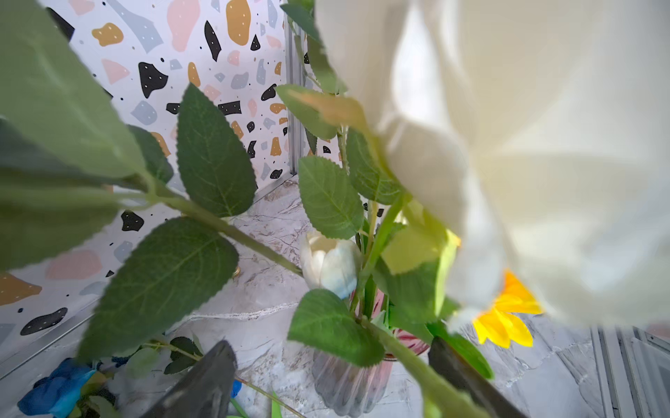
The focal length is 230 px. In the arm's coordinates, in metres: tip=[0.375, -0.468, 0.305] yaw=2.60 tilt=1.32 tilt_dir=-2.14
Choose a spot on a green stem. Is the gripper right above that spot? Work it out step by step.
Green stem: at (452, 401)
Going straight down, the gripper lands: below the picture
Gap right in the picture ≈ 0.032 m
Gap up in the picture ≈ -0.022 m (measured in the arm's xy plane; from this camera angle, the point appears above the landing spot)
Picture right, in the arm's axes = (cos(yaw), sin(yaw)) = (cos(2.60), sin(2.60)) = (-0.857, 0.516)
Picture up, in the arm's axes = (-sin(yaw), cos(yaw)) = (-0.516, -0.857)
Move = gap right × picture right + gap up × picture up = 0.032 × (-0.857, 0.516) + (-0.022) × (-0.516, -0.857) = (-0.016, 0.035) m
New position = tip + move = (0.375, -0.468) + (-0.016, 0.035) = (0.359, -0.433) m
Distance to move = √((-0.016)² + 0.035²) = 0.038 m
Lined up (within 0.02 m)? 0.038 ≥ 0.02, so no
